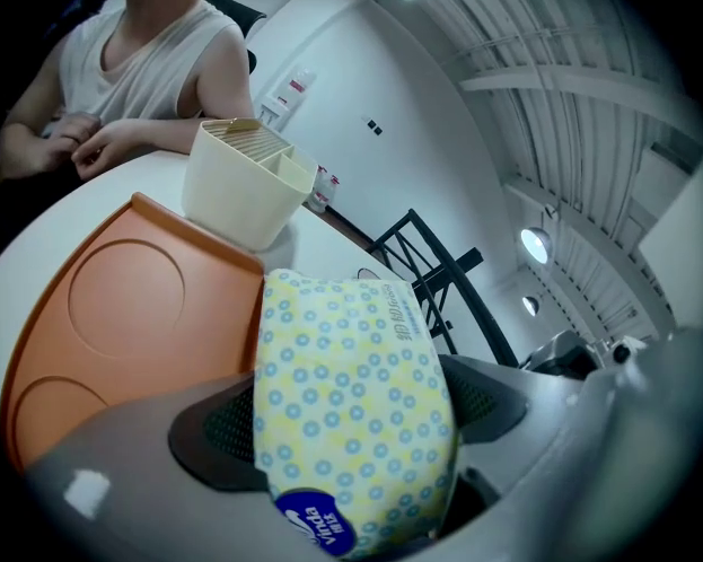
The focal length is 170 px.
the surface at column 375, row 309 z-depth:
0.076 m
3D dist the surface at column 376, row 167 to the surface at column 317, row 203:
0.924 m
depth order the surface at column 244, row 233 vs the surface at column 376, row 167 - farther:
the surface at column 376, row 167
